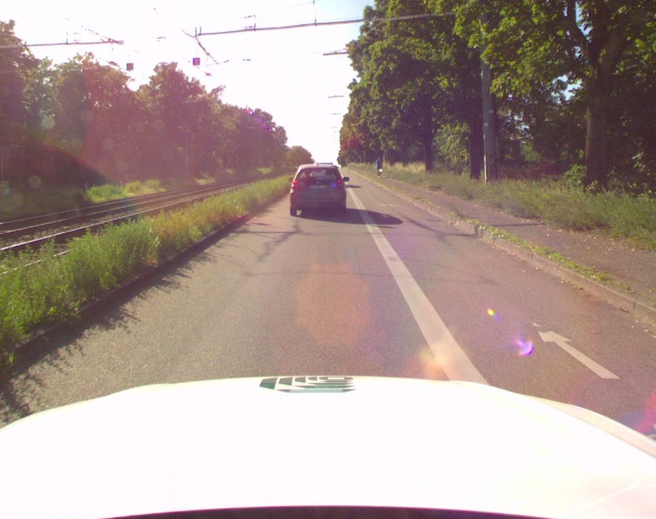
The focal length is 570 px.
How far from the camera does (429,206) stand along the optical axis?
739 inches

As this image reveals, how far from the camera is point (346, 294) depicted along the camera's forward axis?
6.84 m

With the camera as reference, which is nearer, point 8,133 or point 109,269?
point 109,269

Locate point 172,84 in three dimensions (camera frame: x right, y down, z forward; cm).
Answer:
(-1805, -1999, 6334)

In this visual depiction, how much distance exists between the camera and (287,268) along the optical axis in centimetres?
840

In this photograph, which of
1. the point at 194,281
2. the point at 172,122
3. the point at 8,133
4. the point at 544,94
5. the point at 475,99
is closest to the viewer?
the point at 194,281

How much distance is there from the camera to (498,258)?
369 inches

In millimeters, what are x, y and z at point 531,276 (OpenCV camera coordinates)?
(2702, 188, 7942)

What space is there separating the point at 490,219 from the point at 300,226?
4.54 m

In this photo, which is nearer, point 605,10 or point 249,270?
point 249,270

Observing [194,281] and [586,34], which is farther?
[586,34]

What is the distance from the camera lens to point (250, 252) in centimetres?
991

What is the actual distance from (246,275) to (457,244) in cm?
463

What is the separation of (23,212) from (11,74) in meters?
21.0

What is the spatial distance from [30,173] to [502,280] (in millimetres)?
48395

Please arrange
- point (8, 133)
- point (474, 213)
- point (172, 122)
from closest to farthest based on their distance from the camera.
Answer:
point (474, 213) < point (8, 133) < point (172, 122)

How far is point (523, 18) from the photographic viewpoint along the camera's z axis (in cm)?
1304

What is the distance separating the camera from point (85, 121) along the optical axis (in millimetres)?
50262

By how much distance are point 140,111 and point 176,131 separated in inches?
201

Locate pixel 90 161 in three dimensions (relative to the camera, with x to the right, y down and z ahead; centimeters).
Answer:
(-2344, -942, 5445)

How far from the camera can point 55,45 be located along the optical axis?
74.7 ft

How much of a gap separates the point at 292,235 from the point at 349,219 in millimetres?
3643

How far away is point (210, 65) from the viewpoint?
74.1ft
